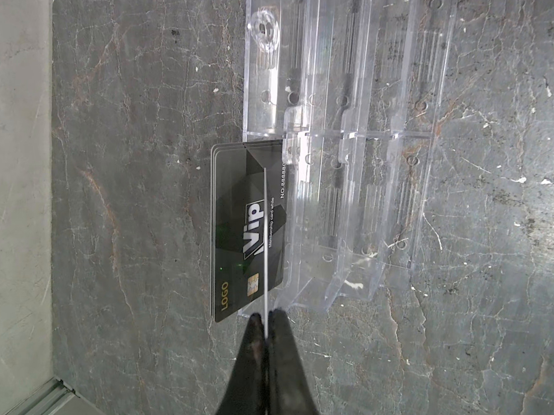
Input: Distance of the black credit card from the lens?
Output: 15 cm
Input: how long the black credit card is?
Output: 9 cm
